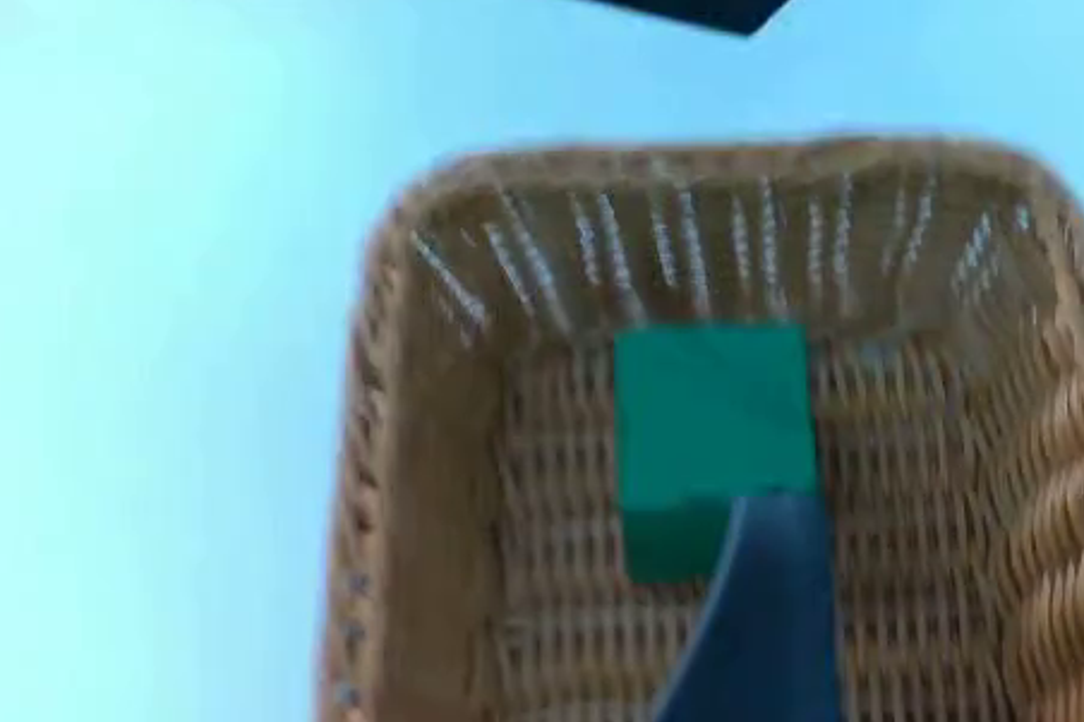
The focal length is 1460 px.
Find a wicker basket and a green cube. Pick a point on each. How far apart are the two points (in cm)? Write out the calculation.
Wicker basket: at (1008, 584), depth ≈ 38.3 cm
Green cube: at (715, 416), depth ≈ 36.0 cm
Gap across the image ≈ 9.0 cm
Depth gap = 38.3 − 36.0 = 2.3 cm
Total distance = √(gap across the image² + depth gap²) = √(9.0² + 2.3²) = 9.3 cm
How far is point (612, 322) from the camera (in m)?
0.427
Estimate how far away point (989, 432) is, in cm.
40.6
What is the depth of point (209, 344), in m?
0.441
